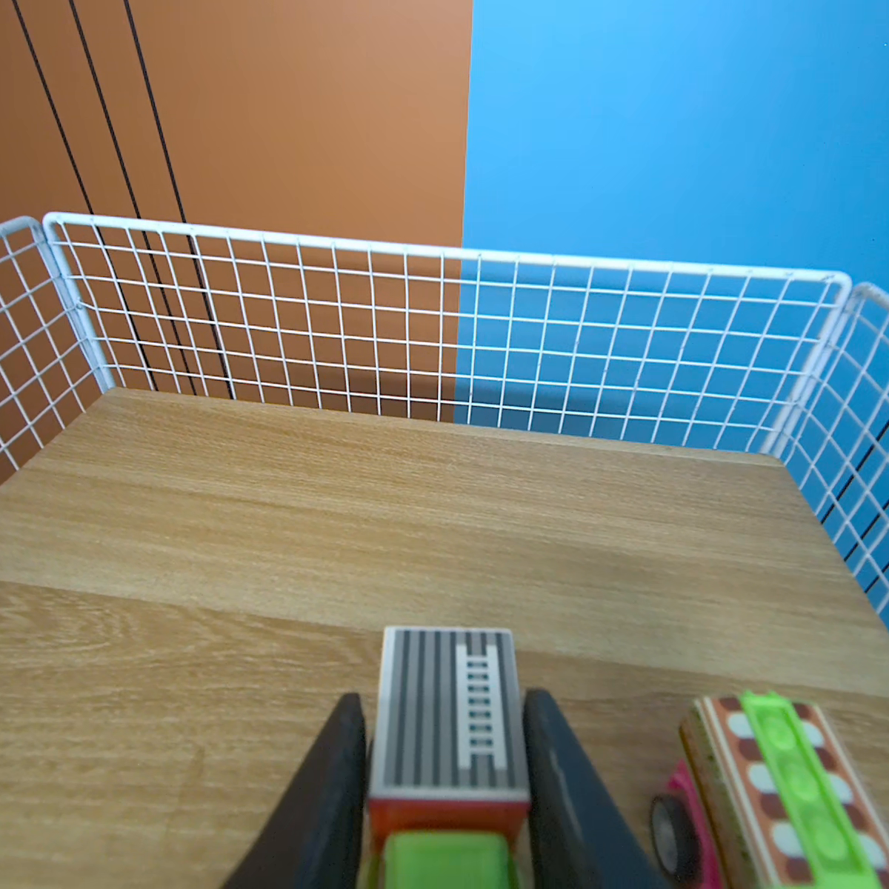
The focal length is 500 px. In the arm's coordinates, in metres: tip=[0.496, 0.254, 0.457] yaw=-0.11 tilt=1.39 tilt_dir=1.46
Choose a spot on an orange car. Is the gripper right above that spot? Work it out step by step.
Orange car: at (447, 716)
Spot straight below the gripper: (437, 714)
Error right in the picture: about 0.002 m
Error up in the picture: about -0.005 m
Picture right, in the arm's axes = (cos(yaw), sin(yaw)) = (cos(-0.11), sin(-0.11)) = (0.994, -0.110)
Picture up, in the arm's axes = (-sin(yaw), cos(yaw)) = (0.110, 0.994)
Move = error right * picture right + error up * picture up = 0.002 * (0.994, -0.110) + (-0.005) * (0.110, 0.994) = (0.001, -0.005) m
Goal = tip + move = (0.496, 0.254) + (0.001, -0.005) = (0.497, 0.249) m
Distance to move = sqrt(0.001^2 + (-0.005)^2) = 0.005 m
Lined up (within 0.02 m)? 0.005 < 0.02, so yes
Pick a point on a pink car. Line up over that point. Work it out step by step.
Pink car: at (700, 839)
Spot straight below the gripper: (437, 714)
Error right in the picture: about 0.049 m
Error up in the picture: about -0.014 m
Picture right, in the arm's axes = (cos(yaw), sin(yaw)) = (cos(-0.11), sin(-0.11)) = (0.994, -0.110)
Picture up, in the arm's axes = (-sin(yaw), cos(yaw)) = (0.110, 0.994)
Move = error right * picture right + error up * picture up = 0.049 * (0.994, -0.110) + (-0.014) * (0.110, 0.994) = (0.047, -0.019) m
Goal = tip + move = (0.496, 0.254) + (0.047, -0.019) = (0.543, 0.235) m
Distance to move = sqrt(0.047^2 + (-0.019)^2) = 0.051 m
Lined up to begin with (within 0.02 m)? 0.051 >= 0.02, so no
